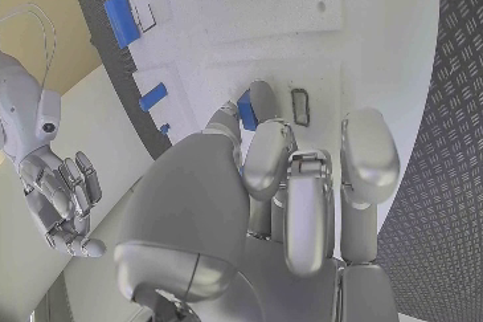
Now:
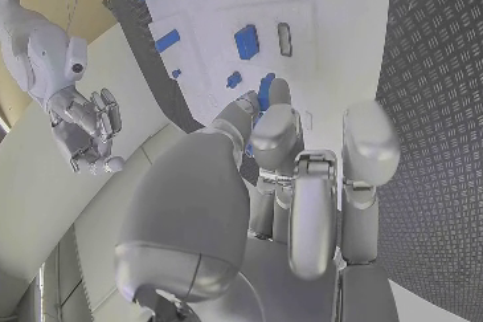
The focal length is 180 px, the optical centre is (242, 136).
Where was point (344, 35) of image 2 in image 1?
[376, 104]
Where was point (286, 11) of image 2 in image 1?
[304, 74]
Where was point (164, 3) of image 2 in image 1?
[148, 53]
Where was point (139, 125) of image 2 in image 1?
[128, 169]
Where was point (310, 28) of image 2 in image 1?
[334, 96]
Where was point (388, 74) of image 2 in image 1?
[418, 140]
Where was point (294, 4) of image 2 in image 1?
[315, 67]
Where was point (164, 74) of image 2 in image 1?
[153, 127]
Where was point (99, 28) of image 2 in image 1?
[86, 68]
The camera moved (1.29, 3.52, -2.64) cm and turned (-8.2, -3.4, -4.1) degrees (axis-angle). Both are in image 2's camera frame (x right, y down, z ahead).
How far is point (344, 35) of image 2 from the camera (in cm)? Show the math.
In image 1: (376, 104)
Lens distortion: too large to triangulate
Depth ≈ 10.6 cm
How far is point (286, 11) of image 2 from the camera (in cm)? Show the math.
In image 1: (304, 74)
Lens distortion: too large to triangulate
Depth ≈ 12.3 cm
